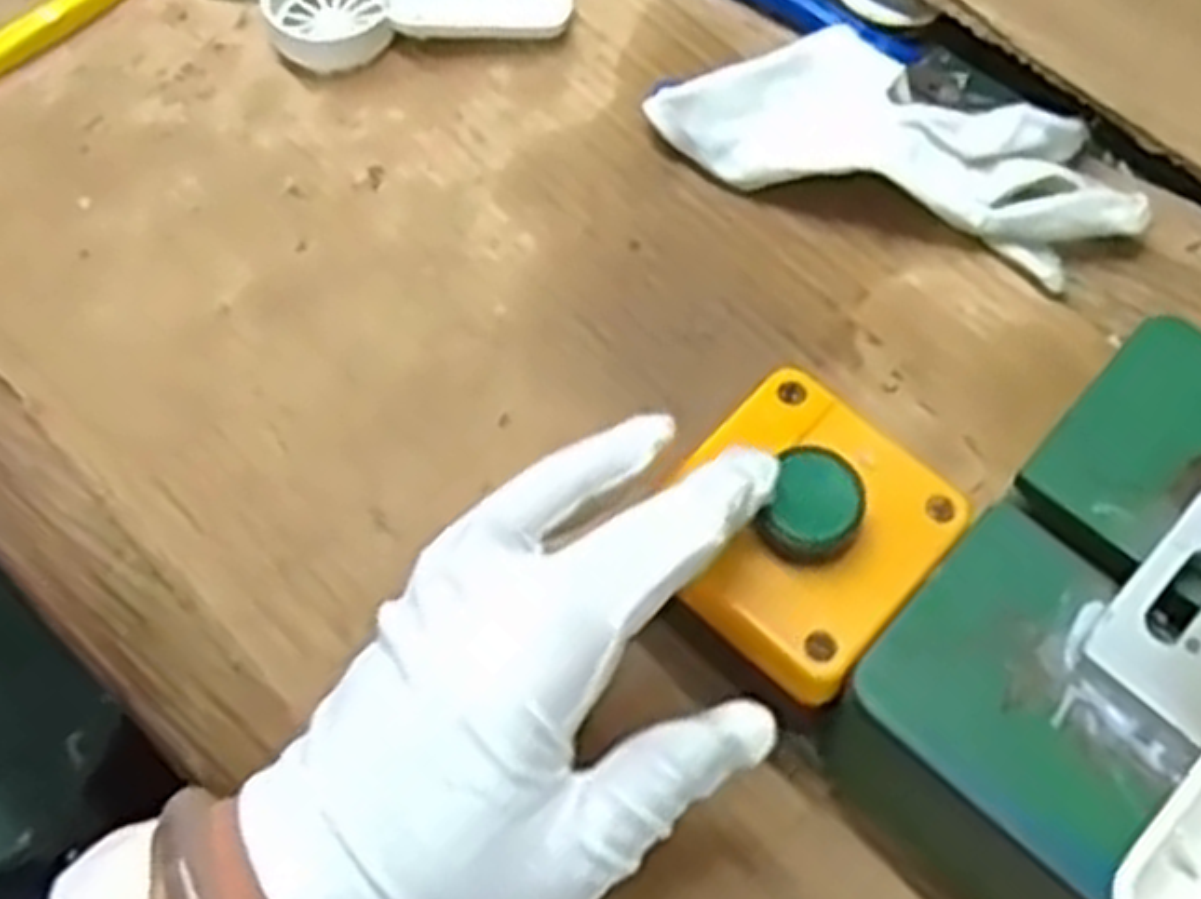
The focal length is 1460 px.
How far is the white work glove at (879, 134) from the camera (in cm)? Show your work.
Edges: (682, 83), (1145, 233)
Real size ≈ 16.8 cm
Apparent size = √((1145 − 682)² + (233 − 83)²) = 487 px
Distance from the camera = focal length × real size ÷ apparent size = 1460 × 16.8 ÷ 487 = 50.4 cm
